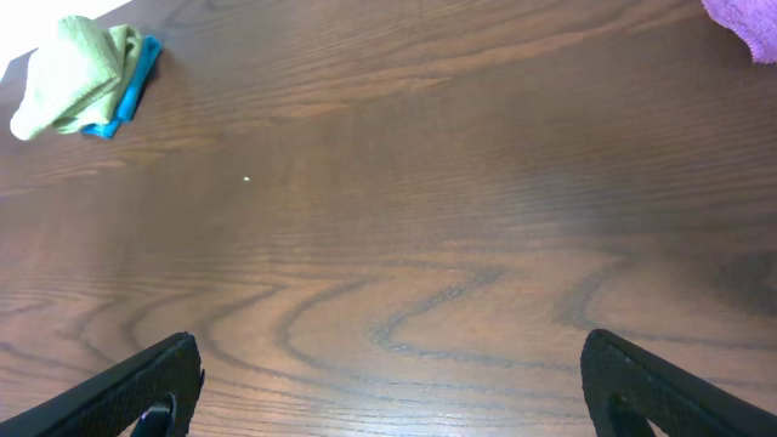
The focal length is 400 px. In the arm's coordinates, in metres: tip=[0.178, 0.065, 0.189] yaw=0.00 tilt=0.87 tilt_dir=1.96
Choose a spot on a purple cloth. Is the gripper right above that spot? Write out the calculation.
Purple cloth: at (741, 22)
Going straight down, the gripper lands at: (509, 364)
Error right in the picture ≈ 0.173 m
Error up in the picture ≈ 0.215 m
Picture right, in the arm's axes = (cos(yaw), sin(yaw)) = (cos(0.00), sin(0.00)) = (1.000, 0.000)
Picture up, in the arm's axes = (-sin(yaw), cos(yaw)) = (0.000, 1.000)
Move = error right × picture right + error up × picture up = 0.173 × (1.000, 0.000) + 0.215 × (0.000, 1.000) = (0.173, 0.215) m
Goal = tip + move = (0.178, 0.065) + (0.173, 0.215) = (0.351, 0.280) m
Length of the move = √(0.173² + 0.215²) = 0.276 m
Lined up (within 0.02 m)? 0.276 ≥ 0.02, so no
